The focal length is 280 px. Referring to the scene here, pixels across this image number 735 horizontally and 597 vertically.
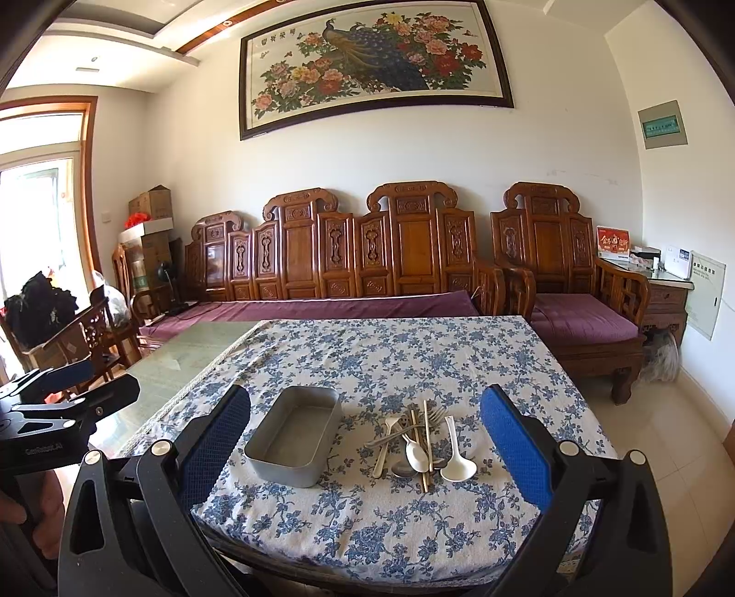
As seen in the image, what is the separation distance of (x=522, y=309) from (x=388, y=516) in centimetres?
96.9

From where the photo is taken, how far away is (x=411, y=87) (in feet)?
4.264

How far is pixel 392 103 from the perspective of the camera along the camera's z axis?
4.476 ft

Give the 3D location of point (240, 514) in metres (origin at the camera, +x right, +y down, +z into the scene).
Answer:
(-0.189, 0.308, 0.312)

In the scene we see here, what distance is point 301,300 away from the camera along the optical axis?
166.8 cm

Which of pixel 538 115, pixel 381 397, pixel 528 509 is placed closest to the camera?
pixel 528 509

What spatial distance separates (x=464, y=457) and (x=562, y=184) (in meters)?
1.724

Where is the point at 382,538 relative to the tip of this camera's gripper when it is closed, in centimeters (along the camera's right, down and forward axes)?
(2.1, 26.4, 15.3)

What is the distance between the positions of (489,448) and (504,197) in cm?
146.5

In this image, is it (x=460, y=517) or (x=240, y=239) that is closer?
(x=460, y=517)

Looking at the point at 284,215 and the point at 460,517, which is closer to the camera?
the point at 460,517

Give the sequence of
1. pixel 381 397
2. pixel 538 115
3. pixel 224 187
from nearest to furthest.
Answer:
pixel 381 397
pixel 538 115
pixel 224 187

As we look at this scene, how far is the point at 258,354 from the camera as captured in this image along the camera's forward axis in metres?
0.826

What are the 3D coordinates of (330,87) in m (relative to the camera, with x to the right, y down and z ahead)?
(-0.222, -1.414, 1.380)

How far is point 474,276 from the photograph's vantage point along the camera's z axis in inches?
58.13

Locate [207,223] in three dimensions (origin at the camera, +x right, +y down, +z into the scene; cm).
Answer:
(-119.8, -65.5, 183.0)

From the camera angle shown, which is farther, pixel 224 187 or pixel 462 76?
pixel 224 187

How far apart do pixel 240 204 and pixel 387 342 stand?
1.581m

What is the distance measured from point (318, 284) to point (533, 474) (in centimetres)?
169.0

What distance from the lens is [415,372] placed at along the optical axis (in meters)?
0.662

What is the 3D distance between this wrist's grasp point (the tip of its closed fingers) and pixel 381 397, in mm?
481

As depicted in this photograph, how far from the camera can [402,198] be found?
1.534m

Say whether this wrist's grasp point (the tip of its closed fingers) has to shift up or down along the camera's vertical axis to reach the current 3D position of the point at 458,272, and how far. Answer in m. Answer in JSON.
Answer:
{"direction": "up", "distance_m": 0.247}

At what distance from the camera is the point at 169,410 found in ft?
1.796

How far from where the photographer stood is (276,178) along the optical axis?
65.85 inches

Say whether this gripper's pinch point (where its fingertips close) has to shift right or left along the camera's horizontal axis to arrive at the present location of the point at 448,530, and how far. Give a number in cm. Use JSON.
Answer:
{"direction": "right", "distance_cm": 10.8}

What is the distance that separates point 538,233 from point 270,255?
5.492ft
